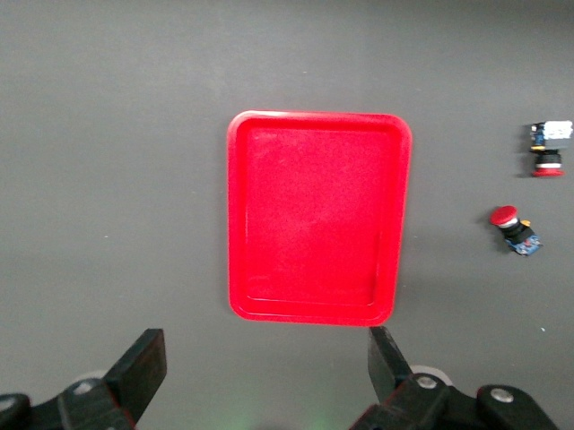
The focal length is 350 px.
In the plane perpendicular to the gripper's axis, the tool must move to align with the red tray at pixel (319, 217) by fifty-seven millimetres to the right and thirty millimetres up.
